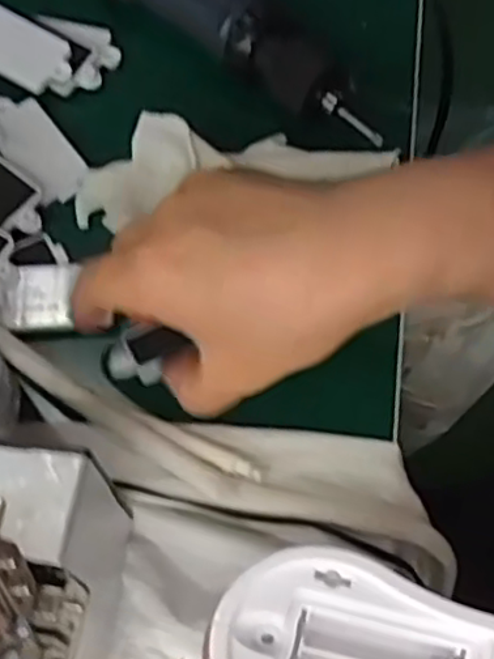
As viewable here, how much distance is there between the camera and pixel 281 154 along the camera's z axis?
41.4 centimetres

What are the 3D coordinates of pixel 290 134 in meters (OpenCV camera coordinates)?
(0.023, -0.096, 0.419)

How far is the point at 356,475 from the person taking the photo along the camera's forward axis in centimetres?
33.5

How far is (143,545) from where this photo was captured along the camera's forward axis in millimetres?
324

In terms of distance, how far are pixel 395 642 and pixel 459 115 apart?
0.756m

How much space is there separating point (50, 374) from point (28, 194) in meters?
0.107

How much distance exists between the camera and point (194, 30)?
44.1 cm

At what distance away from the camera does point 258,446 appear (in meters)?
0.339

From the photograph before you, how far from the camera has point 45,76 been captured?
1.473 ft

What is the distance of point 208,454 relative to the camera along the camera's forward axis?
1.096 feet

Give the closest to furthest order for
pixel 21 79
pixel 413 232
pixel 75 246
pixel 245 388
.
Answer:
pixel 413 232
pixel 245 388
pixel 75 246
pixel 21 79

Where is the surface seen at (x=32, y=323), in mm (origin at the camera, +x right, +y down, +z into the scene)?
(-100, -1, 374)

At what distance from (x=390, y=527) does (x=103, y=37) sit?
313 mm

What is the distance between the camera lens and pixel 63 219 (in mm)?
415

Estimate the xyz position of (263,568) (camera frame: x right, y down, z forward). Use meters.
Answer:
(0.005, 0.074, 0.231)

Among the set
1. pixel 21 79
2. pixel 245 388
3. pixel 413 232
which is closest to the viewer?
pixel 413 232

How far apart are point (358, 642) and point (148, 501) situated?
12.4cm

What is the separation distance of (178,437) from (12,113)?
21.1 centimetres

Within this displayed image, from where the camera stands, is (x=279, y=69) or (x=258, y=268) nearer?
(x=258, y=268)

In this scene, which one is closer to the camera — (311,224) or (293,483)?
(311,224)

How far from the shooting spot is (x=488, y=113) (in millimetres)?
889

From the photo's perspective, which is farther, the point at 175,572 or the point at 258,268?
the point at 175,572

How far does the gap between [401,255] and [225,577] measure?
0.148 meters
